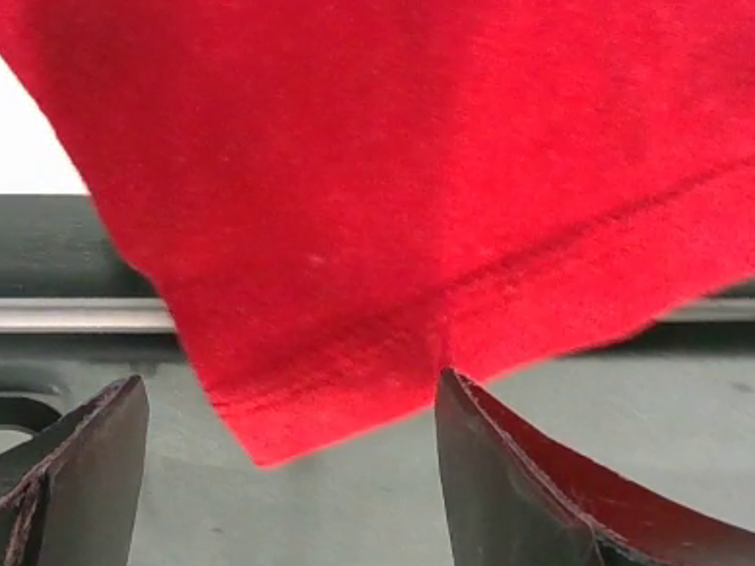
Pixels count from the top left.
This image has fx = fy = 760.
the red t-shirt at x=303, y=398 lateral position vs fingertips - right 4 millimetres
